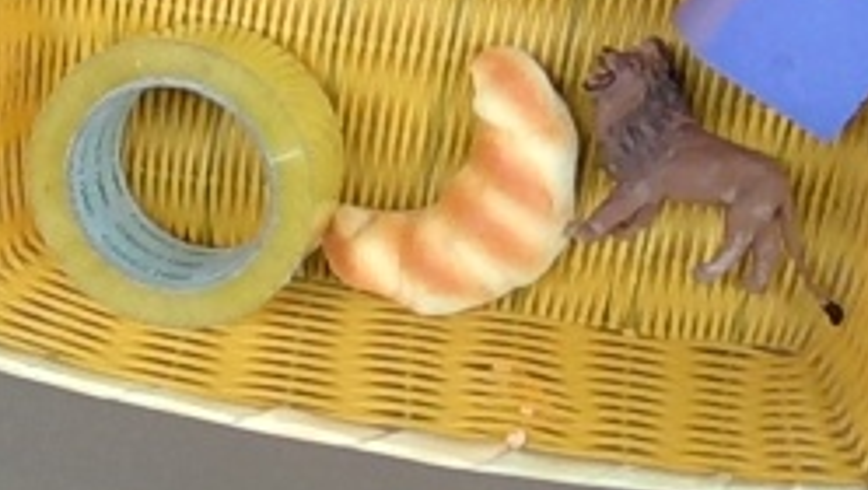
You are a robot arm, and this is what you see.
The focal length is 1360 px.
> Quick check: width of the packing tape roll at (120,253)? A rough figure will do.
12 cm
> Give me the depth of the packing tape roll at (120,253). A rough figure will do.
52 cm
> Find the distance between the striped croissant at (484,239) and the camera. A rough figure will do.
52 cm
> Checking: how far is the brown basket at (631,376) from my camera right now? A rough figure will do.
54 cm
